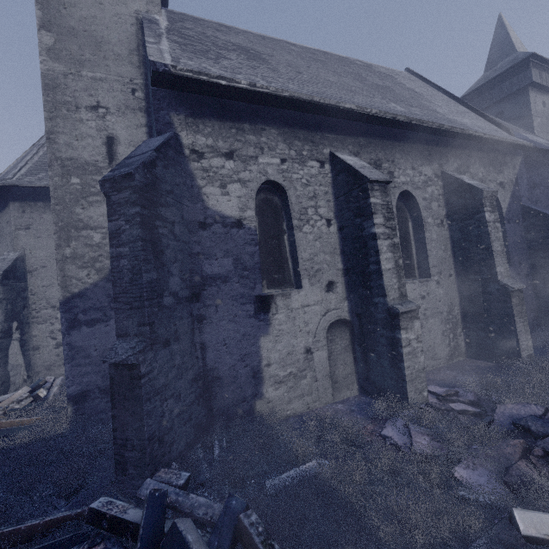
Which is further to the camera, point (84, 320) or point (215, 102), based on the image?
point (84, 320)

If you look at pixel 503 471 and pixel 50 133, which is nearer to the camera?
pixel 503 471

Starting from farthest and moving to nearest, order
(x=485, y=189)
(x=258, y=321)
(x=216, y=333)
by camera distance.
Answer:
(x=485, y=189), (x=258, y=321), (x=216, y=333)

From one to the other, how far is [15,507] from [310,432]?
447cm

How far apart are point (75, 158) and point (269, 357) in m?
6.93

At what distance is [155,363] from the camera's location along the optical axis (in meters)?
4.29

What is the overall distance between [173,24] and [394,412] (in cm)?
1239

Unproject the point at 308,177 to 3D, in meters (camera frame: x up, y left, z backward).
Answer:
(2.42, -0.84, -6.85)

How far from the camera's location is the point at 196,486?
164 inches

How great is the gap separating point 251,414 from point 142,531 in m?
3.15

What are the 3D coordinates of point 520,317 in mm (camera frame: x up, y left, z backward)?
(-1183, -6744, -7581)

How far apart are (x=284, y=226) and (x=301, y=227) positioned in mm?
441

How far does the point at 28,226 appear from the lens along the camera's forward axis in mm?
9813

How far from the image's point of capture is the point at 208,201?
5.82 m

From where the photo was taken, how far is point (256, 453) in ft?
14.6

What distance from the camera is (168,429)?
4408 millimetres

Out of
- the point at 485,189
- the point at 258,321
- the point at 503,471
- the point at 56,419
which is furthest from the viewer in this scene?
the point at 485,189

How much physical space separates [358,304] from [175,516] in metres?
5.22

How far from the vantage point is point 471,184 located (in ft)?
26.6

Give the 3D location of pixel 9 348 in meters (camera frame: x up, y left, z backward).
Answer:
(-2.38, 8.48, -8.84)

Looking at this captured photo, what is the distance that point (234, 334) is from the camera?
5.83 m

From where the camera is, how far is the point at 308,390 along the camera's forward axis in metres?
6.42
